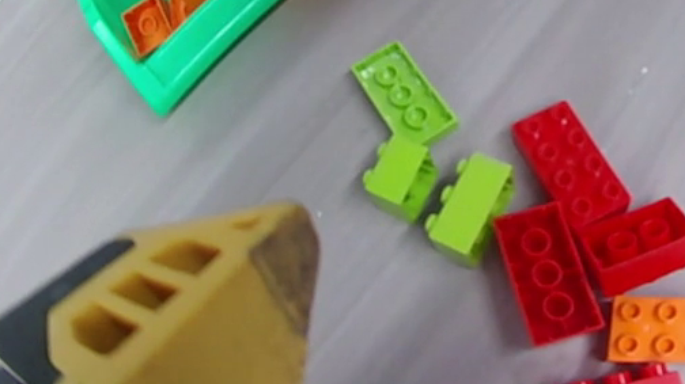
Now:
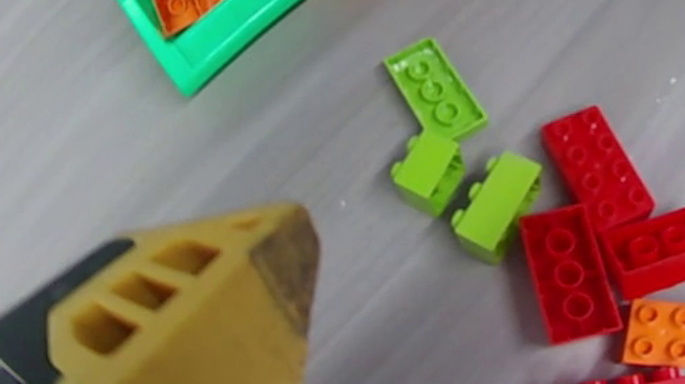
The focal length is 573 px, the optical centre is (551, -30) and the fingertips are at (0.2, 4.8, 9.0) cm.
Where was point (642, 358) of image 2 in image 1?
[627, 356]
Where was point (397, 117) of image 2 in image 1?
[367, 124]
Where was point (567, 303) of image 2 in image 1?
[547, 303]
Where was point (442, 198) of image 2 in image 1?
[416, 204]
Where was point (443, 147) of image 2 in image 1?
[413, 152]
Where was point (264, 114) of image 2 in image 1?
[238, 129]
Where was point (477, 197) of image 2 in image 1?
[449, 200]
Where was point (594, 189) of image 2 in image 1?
[567, 185]
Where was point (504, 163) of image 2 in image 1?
[475, 165]
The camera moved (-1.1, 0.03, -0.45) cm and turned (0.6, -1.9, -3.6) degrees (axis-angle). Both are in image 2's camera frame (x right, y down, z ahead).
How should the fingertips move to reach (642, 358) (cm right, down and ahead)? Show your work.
Same point in image 1: (627, 356)
Lens distortion: too large to triangulate
Depth by eye ≈ 19.9 cm
Right of the camera ≈ 3.9 cm
Down from the camera ≈ 16.9 cm
Offset = (right, down, depth) − fingertips = (3.9, 16.9, 19.9) − (0.2, 4.8, 9.0) = (3.7, 12.1, 10.9) cm
Would closing now pinch that exact spot? no
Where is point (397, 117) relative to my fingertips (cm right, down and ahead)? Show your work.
Same point in image 1: (367, 124)
Lens distortion: too large to triangulate
Depth by eye ≈ 29.9 cm
Right of the camera ≈ -8.5 cm
Down from the camera ≈ 8.1 cm
Offset = (right, down, depth) − fingertips = (-8.5, 8.1, 29.9) − (0.2, 4.8, 9.0) = (-8.7, 3.3, 20.9) cm
Would closing now pinch that exact spot? no
